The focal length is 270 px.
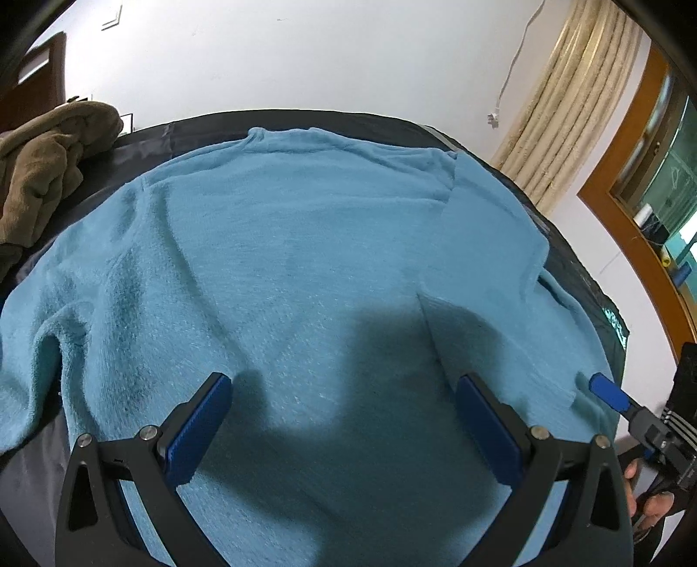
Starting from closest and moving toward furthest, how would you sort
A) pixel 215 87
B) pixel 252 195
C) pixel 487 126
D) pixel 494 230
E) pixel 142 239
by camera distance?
pixel 142 239, pixel 252 195, pixel 494 230, pixel 215 87, pixel 487 126

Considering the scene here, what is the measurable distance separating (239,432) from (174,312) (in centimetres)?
7.4

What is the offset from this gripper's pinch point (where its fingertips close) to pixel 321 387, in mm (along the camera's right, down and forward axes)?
(-11, 13, 3)

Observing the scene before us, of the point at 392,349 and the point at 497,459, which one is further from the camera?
the point at 392,349

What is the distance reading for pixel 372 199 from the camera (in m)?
0.24

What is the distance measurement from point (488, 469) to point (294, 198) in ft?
0.83

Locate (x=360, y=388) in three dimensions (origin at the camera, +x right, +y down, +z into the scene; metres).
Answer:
(0.009, 0.050, 0.139)

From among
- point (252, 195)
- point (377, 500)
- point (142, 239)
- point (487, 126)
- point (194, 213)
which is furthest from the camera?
point (487, 126)

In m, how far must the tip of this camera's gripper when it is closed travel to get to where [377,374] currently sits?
0.03

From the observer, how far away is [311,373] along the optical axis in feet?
0.45

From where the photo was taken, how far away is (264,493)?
95 millimetres

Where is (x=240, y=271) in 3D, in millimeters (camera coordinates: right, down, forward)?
(-66, -16, 164)

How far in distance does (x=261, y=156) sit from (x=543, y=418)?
0.36 metres

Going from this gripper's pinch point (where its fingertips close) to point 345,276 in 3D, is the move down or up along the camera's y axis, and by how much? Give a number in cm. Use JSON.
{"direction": "up", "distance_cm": 4.8}

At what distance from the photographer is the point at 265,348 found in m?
0.14

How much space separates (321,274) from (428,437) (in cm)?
12.2

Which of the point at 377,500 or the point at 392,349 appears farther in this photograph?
the point at 392,349

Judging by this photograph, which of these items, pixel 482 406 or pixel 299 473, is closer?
pixel 482 406

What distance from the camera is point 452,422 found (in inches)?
5.40

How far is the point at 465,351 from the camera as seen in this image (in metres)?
0.16

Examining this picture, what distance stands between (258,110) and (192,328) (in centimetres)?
42.7

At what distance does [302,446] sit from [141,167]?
12.66 inches

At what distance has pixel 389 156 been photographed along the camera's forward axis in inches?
12.27

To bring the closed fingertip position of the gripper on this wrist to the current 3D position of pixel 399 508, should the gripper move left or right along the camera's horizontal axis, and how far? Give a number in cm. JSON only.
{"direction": "right", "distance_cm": 2.9}

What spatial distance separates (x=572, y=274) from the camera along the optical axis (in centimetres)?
30.8

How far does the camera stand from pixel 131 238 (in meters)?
0.14

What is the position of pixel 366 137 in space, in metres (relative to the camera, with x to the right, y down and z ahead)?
(0.037, -0.255, 0.378)
